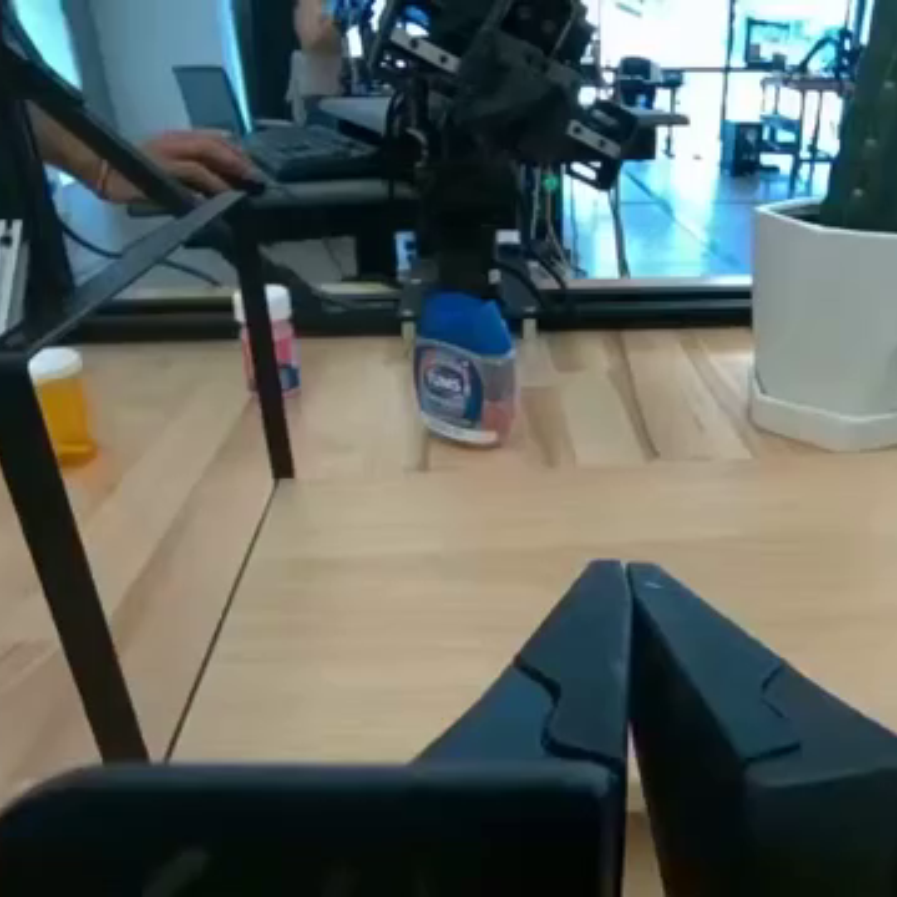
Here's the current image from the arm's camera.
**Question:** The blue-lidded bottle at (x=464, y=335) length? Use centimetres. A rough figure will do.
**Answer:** My estimate is 9 centimetres.

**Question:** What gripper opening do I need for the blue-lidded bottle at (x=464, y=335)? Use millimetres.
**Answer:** Somewhere near 66 millimetres.

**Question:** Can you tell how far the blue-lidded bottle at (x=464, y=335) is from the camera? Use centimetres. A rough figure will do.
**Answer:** I'd estimate 49 centimetres.

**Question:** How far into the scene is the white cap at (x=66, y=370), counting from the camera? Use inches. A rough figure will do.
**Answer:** I'd estimate 19 inches.

